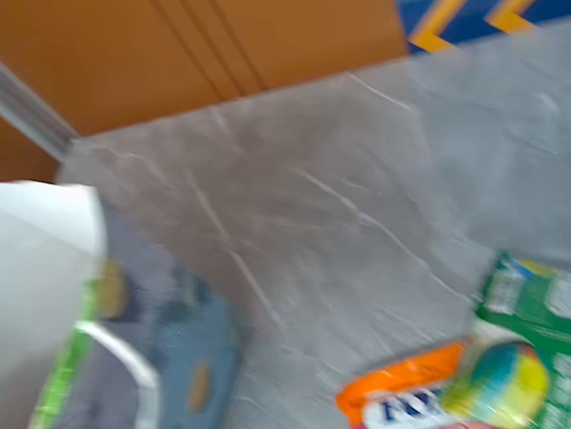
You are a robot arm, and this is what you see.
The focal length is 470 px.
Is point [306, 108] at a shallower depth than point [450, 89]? No
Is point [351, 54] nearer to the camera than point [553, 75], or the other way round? Point [553, 75]
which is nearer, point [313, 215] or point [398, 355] Point [398, 355]
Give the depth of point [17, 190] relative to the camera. Approx. 26.7 centimeters
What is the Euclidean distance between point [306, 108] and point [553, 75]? Approx. 27.0 centimeters
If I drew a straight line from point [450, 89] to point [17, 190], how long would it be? Approx. 42.5 centimeters
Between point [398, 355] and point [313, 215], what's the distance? Approx. 17.6 centimeters
